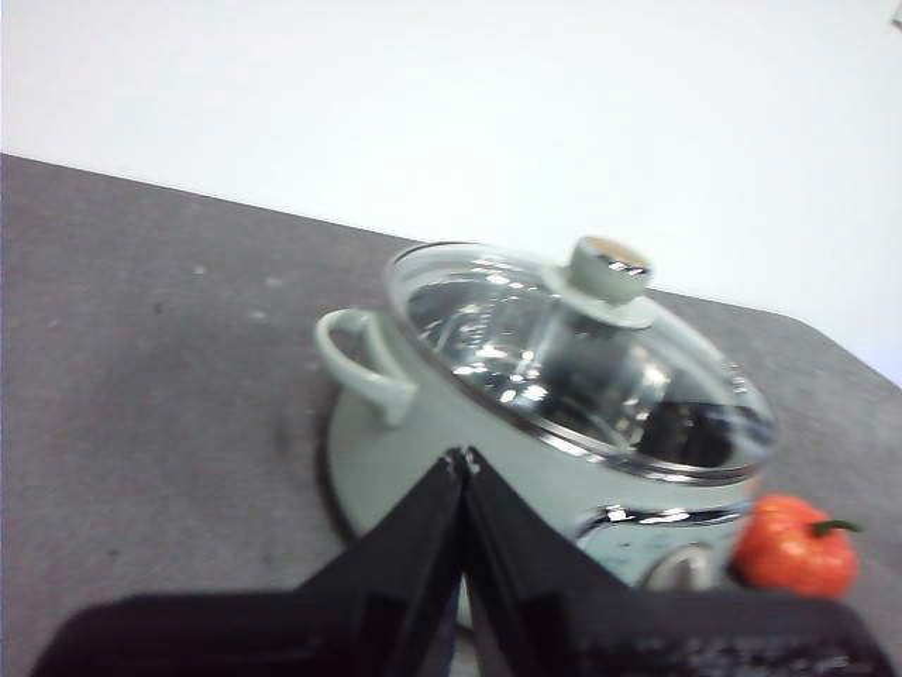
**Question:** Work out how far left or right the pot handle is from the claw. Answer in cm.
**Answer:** Left: 3.5 centimeters

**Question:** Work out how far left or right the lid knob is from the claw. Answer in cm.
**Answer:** Right: 7.9 centimeters

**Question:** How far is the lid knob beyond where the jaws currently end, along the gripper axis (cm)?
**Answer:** About 21.6 centimeters

